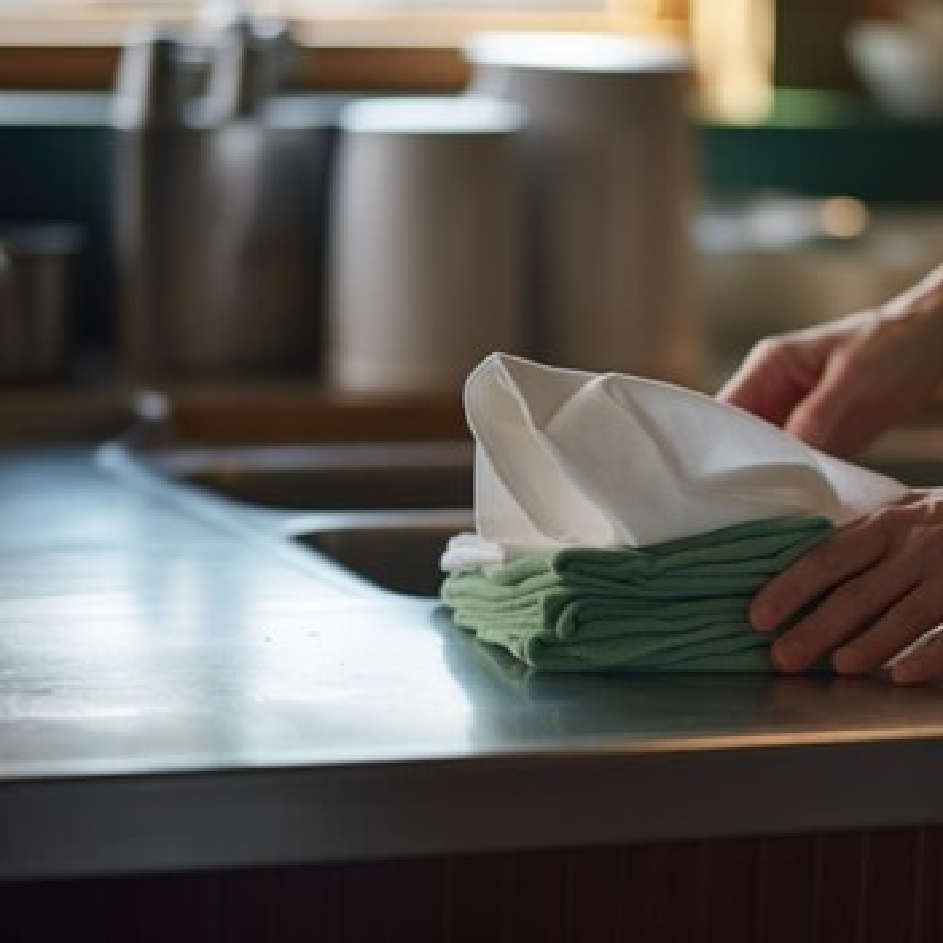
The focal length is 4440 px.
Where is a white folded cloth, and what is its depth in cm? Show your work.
Pixel: (630, 463)
Opposite edges: (479, 458), (904, 490)
Apparent size = √((904 - 479)² + (490 - 458)²) = 426 px
Physical size ≈ 20.9 cm
Distance = focal length · physical size / apparent size = 4440 · 20.9 / 426 = 217.8 cm
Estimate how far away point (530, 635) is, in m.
2.15
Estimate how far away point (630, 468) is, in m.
2.17
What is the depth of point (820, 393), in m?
2.59
